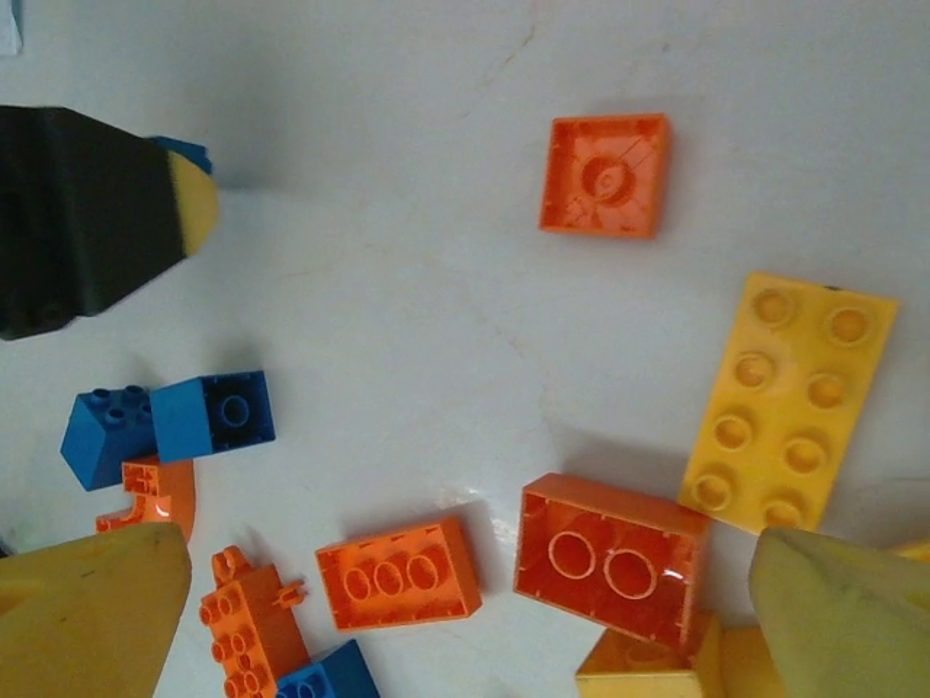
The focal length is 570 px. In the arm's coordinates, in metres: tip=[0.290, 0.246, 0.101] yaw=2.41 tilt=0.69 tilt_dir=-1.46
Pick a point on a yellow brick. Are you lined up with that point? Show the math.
Yellow brick: at (805, 345)
Spot straight below the gripper: (622, 457)
Error right in the picture ≈ 0.046 m
Error up in the picture ≈ 0.034 m
Picture right, in the arm's axes = (cos(yaw), sin(yaw)) = (cos(2.41), sin(2.41)) = (-0.744, 0.668)
Picture up, in the arm's axes = (-sin(yaw), cos(yaw)) = (-0.668, -0.744)
Move = error right × picture right + error up × picture up = 0.046 × (-0.744, 0.668) + 0.034 × (-0.668, -0.744) = (-0.057, 0.005) m
Goal = tip + move = (0.290, 0.246) + (-0.057, 0.005) = (0.233, 0.251) m
Distance to move = √((-0.057)² + 0.005²) = 0.057 m
Lined up (within 0.02 m)? 0.057 ≥ 0.02, so no
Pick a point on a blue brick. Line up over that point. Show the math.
Blue brick: at (205, 415)
Spot straight below the gripper: (622, 457)
Error right in the picture ≈ -0.156 m
Error up in the picture ≈ 0.003 m
Picture right, in the arm's axes = (cos(yaw), sin(yaw)) = (cos(2.41), sin(2.41)) = (-0.744, 0.668)
Picture up, in the arm's axes = (-sin(yaw), cos(yaw)) = (-0.668, -0.744)
Move = error right × picture right + error up × picture up = -0.156 × (-0.744, 0.668) + 0.003 × (-0.668, -0.744) = (0.114, -0.106) m
Goal = tip + move = (0.290, 0.246) + (0.114, -0.106) = (0.404, 0.140) m
Distance to move = √(0.114² + (-0.106)²) = 0.156 m
Lined up to begin with (within 0.02 m)? 0.156 ≥ 0.02, so no
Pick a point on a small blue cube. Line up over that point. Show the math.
Small blue cube: at (340, 675)
Spot straight below the gripper: (622, 457)
Error right in the picture ≈ -0.103 m
Error up in the picture ≈ -0.095 m
Picture right, in the arm's axes = (cos(yaw), sin(yaw)) = (cos(2.41), sin(2.41)) = (-0.744, 0.668)
Picture up, in the arm's axes = (-sin(yaw), cos(yaw)) = (-0.668, -0.744)
Move = error right × picture right + error up × picture up = -0.103 × (-0.744, 0.668) + (-0.095) × (-0.668, -0.744) = (0.140, 0.002) m
Goal = tip + move = (0.290, 0.246) + (0.140, 0.002) = (0.430, 0.248) m
Distance to move = √(0.140² + 0.002²) = 0.140 m
Lined up to begin with (within 0.02 m)? 0.140 ≥ 0.02, so no
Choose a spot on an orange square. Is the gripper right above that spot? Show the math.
Orange square: at (608, 160)
Spot straight below the gripper: (622, 457)
Error right in the picture ≈ -0.001 m
Error up in the picture ≈ 0.084 m
Picture right, in the arm's axes = (cos(yaw), sin(yaw)) = (cos(2.41), sin(2.41)) = (-0.744, 0.668)
Picture up, in the arm's axes = (-sin(yaw), cos(yaw)) = (-0.668, -0.744)
Move = error right × picture right + error up × picture up = -0.001 × (-0.744, 0.668) + 0.084 × (-0.668, -0.744) = (-0.055, -0.063) m
Goal = tip + move = (0.290, 0.246) + (-0.055, -0.063) = (0.235, 0.183) m
Distance to move = √((-0.055)² + (-0.063)²) = 0.084 m
Lined up (within 0.02 m)? 0.084 ≥ 0.02, so no
